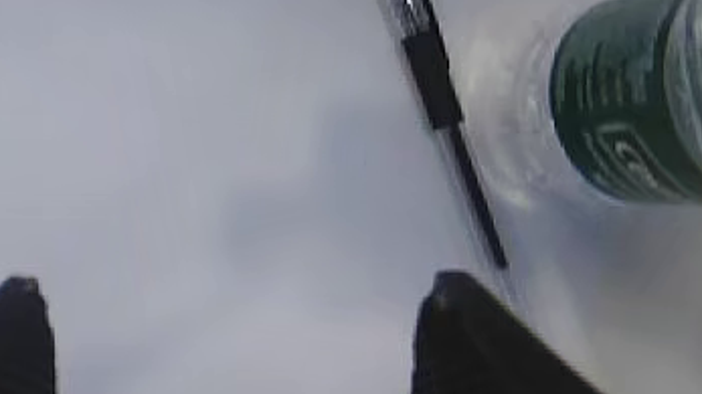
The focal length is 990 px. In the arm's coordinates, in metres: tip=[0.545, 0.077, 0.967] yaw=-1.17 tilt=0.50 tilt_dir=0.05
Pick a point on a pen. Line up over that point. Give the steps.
Pen: at (429, 83)
Going straight down, the gripper lands at: (107, 204)
Gap right in the picture: about 0.100 m
Gap up in the picture: about 0.037 m
Picture right, in the arm's axes = (cos(yaw), sin(yaw)) = (cos(-1.17), sin(-1.17)) = (0.390, -0.921)
Picture up, in the arm's axes = (-sin(yaw), cos(yaw)) = (0.921, 0.390)
Move = gap right * picture right + gap up * picture up = 0.100 * (0.390, -0.921) + 0.037 * (0.921, 0.390) = (0.073, -0.078) m
New position = tip + move = (0.545, 0.077) + (0.073, -0.078) = (0.618, -0.001) m
Distance to move = sqrt(0.073^2 + (-0.078)^2) = 0.107 m
Already lined up (within 0.02 m)? 0.107 >= 0.02, so no
